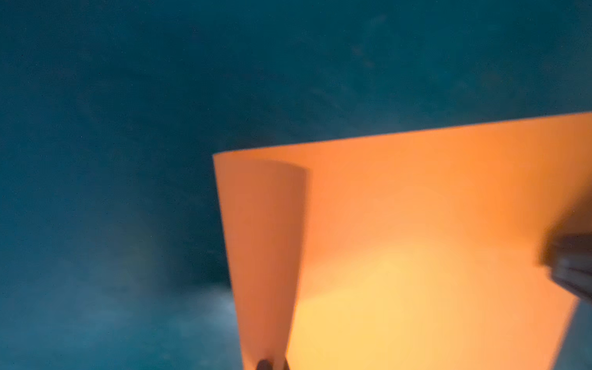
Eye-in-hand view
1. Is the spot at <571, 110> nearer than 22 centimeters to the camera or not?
yes
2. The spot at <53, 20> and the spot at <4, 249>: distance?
7.8 centimeters
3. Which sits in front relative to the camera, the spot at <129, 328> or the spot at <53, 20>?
the spot at <53, 20>
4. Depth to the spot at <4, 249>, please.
8.6 centimeters
